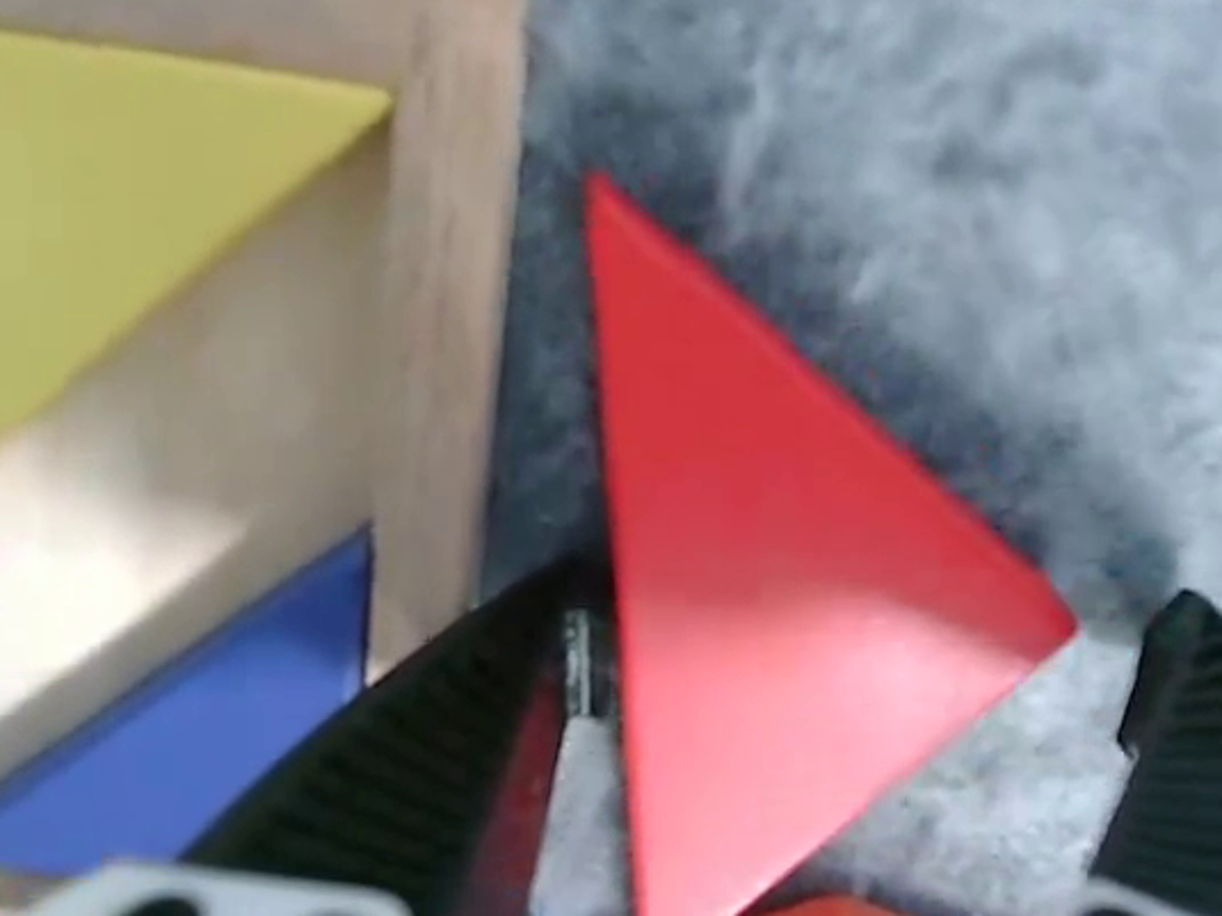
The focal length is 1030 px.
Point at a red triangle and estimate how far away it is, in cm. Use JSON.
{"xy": [786, 526], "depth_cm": 10.2}
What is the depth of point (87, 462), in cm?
11.0
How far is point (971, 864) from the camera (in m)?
0.130
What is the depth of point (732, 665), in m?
0.107
